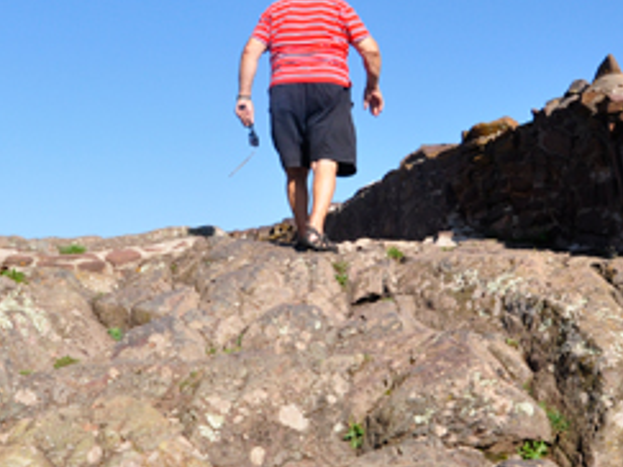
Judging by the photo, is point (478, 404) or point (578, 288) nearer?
point (478, 404)

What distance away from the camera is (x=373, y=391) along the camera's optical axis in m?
5.83

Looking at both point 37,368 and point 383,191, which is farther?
point 383,191

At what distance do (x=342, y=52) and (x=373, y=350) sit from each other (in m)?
3.15

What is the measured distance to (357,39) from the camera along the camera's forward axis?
8.33 m

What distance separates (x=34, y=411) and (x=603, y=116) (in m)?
5.80

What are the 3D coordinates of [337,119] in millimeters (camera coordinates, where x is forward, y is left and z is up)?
(8087, -219, 1023)

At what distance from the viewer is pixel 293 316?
674 cm

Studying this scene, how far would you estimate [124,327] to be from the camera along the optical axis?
7.03m

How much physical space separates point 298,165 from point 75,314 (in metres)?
2.54

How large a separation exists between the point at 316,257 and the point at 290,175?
100cm

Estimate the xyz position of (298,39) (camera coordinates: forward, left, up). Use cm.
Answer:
(809, 12, 174)

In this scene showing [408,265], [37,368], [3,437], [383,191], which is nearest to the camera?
[3,437]

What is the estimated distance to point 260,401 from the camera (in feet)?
18.7

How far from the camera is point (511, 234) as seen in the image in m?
10.1

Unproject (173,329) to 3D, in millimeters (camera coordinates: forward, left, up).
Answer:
(6609, 1029, -709)

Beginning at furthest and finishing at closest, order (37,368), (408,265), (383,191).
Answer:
(383,191), (408,265), (37,368)

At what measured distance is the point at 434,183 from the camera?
1195 cm

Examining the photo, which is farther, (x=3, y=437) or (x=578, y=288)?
(x=578, y=288)

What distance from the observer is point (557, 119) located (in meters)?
9.38

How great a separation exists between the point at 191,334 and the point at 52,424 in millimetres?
1520

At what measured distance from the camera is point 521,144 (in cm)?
1000

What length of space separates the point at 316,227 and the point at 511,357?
8.58ft
